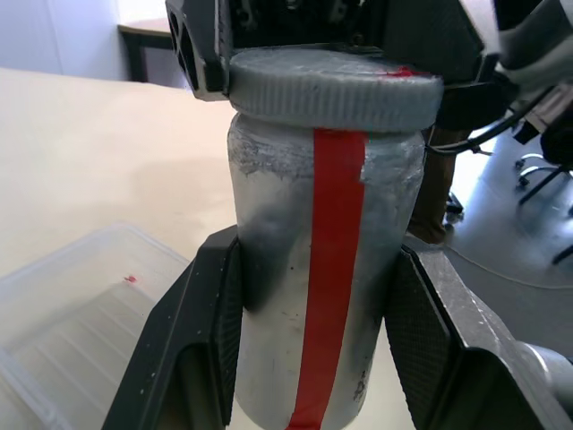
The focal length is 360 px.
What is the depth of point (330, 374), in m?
0.086
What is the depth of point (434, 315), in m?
0.063
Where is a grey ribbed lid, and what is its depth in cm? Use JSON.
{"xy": [301, 87], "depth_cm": 5.9}
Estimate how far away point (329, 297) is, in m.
0.075
